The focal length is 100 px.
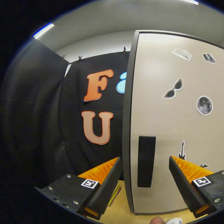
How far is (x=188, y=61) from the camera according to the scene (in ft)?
0.540

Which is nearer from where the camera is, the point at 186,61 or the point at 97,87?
the point at 186,61

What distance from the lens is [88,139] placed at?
2.709ft

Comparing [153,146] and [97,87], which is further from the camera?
[97,87]

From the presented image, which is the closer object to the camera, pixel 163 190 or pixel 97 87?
pixel 163 190

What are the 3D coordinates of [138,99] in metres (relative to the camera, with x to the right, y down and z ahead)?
(0.053, -0.030, 0.201)

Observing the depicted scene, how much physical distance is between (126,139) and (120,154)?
1.906ft

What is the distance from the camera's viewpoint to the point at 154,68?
195 mm

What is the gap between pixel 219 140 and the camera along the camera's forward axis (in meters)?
0.121

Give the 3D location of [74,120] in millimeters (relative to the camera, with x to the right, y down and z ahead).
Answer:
(-362, 84, 910)

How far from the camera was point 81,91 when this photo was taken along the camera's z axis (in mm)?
924

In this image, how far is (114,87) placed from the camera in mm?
790

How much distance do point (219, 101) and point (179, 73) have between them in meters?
0.124

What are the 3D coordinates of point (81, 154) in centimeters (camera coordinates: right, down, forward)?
(-32.3, 44.0, 86.6)

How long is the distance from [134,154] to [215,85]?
0.875ft

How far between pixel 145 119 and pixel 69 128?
0.884 metres

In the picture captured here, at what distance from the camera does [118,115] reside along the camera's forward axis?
2.405ft

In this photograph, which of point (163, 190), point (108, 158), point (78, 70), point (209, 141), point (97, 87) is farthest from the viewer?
point (78, 70)

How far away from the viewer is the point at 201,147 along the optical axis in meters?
0.139

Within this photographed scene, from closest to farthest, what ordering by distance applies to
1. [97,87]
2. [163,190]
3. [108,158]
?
[163,190] → [108,158] → [97,87]

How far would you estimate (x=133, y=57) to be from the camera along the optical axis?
0.716 ft

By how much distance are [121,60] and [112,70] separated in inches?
5.92

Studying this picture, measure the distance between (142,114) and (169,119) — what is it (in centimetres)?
5.6
